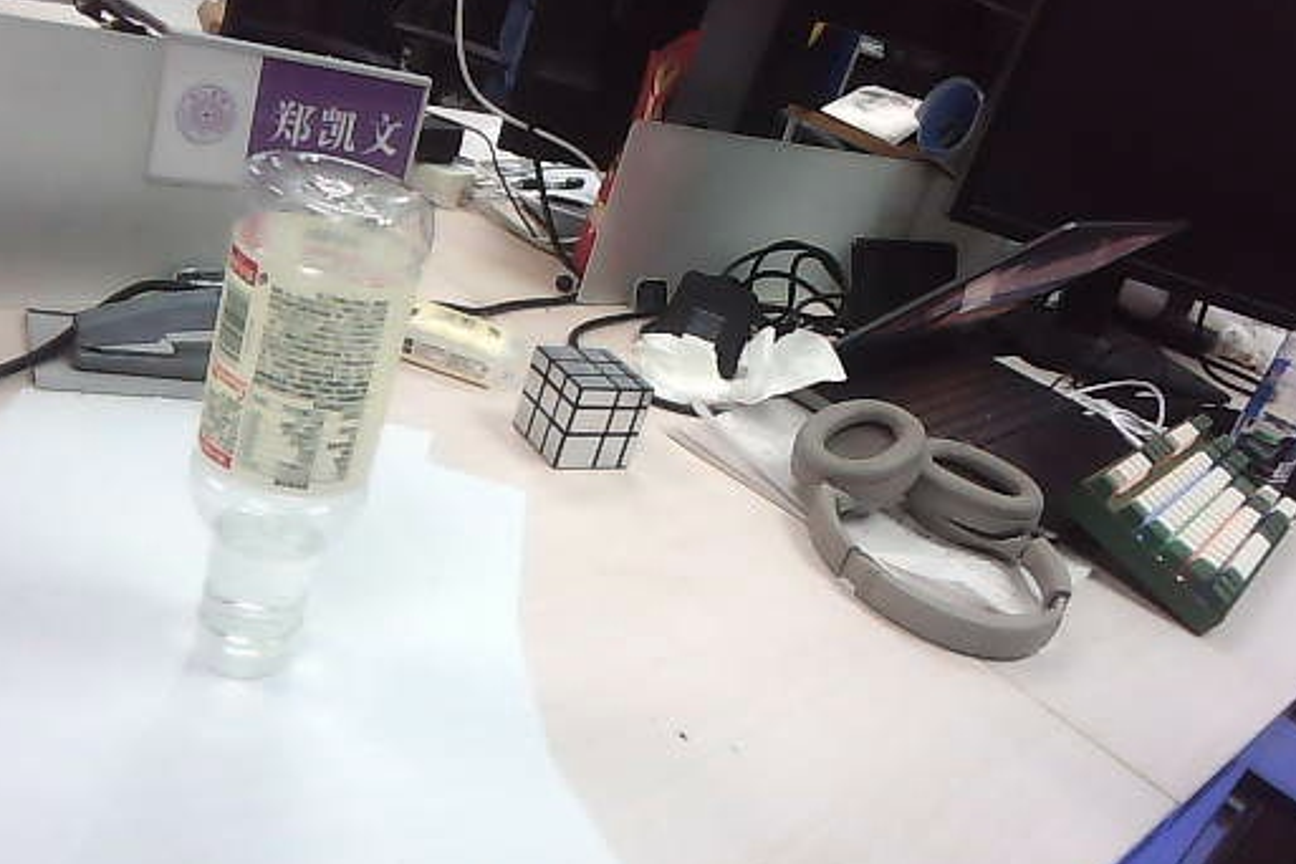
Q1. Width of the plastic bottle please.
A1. 6.0 cm

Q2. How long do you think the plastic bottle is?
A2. 20.3 cm

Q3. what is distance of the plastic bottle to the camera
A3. 38.9 cm

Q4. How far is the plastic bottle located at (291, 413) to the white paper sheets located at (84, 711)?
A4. 13.6 cm

